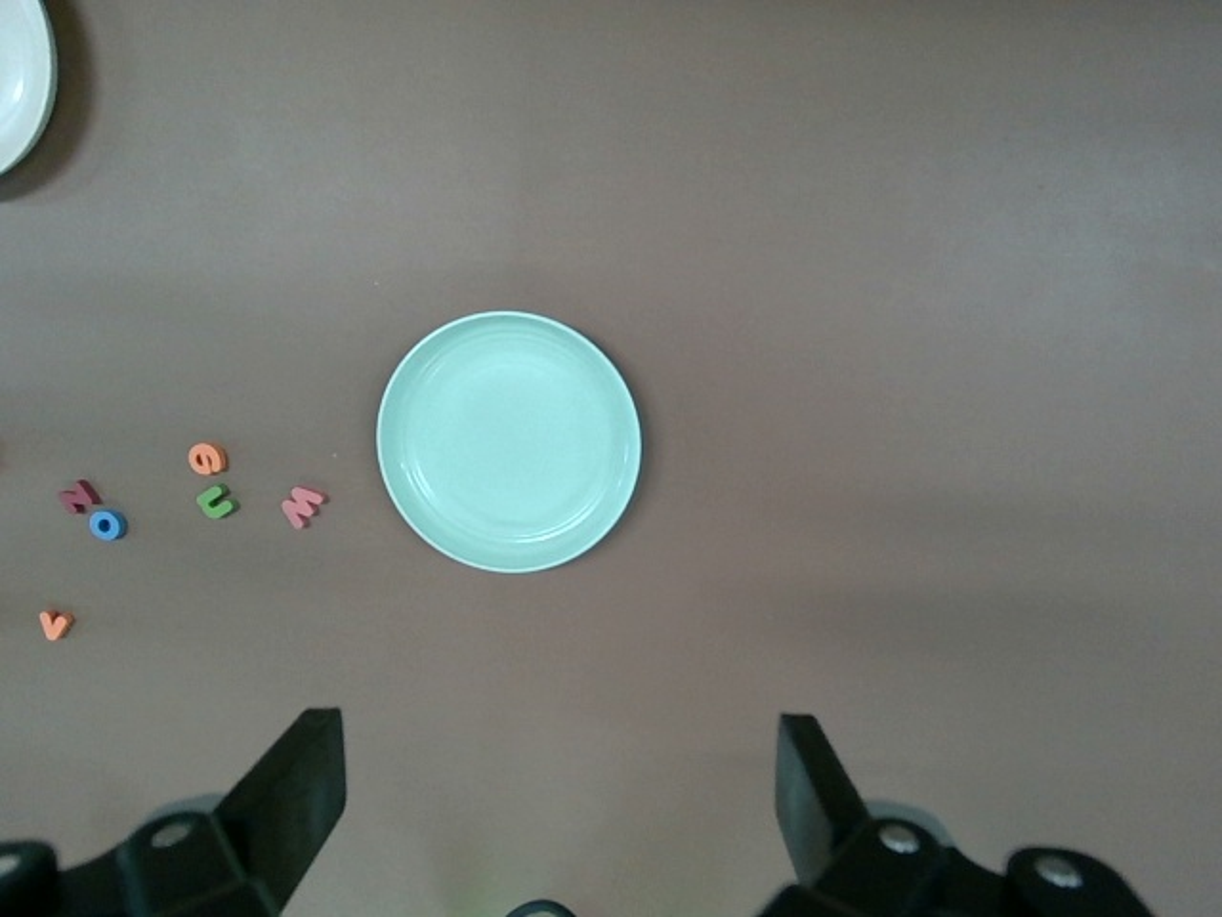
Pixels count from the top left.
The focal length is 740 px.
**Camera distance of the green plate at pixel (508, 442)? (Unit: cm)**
Depth: 57.2 centimeters.

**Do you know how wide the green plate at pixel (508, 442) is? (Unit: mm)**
The green plate at pixel (508, 442): about 201 millimeters.

